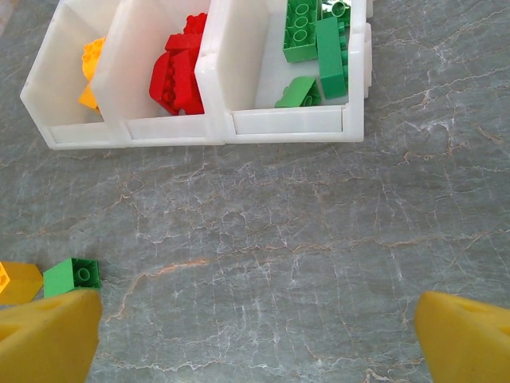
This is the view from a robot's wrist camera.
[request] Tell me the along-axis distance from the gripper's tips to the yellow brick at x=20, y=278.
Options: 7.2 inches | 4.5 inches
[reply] 7.2 inches
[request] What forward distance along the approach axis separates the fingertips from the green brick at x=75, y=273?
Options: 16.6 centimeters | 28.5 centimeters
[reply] 16.6 centimeters
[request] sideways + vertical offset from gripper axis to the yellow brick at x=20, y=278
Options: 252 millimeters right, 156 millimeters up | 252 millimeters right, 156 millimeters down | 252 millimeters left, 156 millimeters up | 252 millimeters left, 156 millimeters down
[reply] 252 millimeters left, 156 millimeters down
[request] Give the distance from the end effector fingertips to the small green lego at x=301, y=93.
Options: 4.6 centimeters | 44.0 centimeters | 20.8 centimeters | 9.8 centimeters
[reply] 20.8 centimeters
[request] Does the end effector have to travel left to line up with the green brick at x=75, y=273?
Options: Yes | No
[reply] Yes
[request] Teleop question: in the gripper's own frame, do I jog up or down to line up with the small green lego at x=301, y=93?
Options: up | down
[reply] up
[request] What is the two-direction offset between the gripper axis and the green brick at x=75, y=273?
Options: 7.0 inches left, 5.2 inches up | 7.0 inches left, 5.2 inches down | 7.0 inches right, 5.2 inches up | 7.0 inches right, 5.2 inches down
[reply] 7.0 inches left, 5.2 inches down
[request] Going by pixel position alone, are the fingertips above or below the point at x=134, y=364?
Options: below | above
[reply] above
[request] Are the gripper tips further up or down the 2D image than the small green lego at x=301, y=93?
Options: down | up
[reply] down
